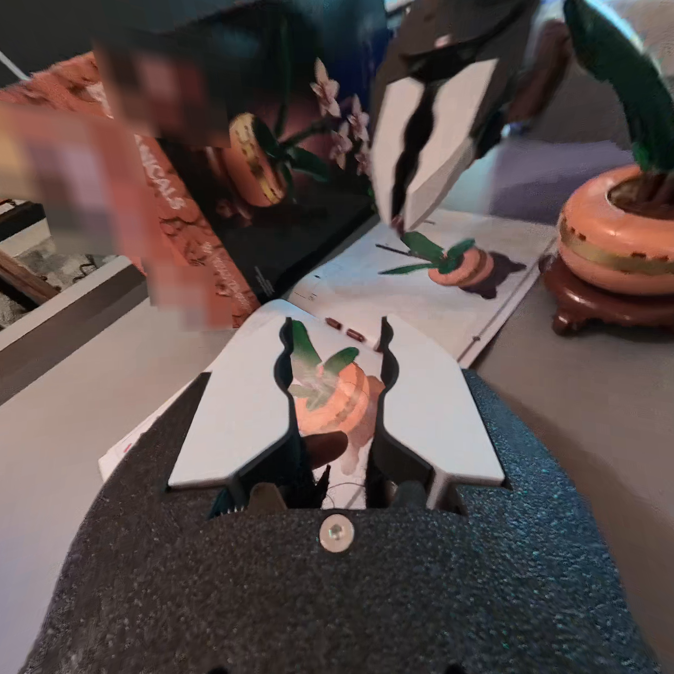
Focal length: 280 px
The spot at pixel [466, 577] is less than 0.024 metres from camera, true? no
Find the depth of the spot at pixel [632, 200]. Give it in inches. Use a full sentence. From the viewpoint of this photo, the spot at pixel [632, 200] is 5.7 inches away.
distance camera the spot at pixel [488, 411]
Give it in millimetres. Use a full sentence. The spot at pixel [488, 411] is at a depth of 77 millimetres.
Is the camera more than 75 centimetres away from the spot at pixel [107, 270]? no
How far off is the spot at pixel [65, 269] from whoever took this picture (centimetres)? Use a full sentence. The spot at pixel [65, 269] appears at a camera distance of 248.3 centimetres.
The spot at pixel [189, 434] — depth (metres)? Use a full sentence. In camera coordinates, the spot at pixel [189, 434] has a depth of 0.072 metres.
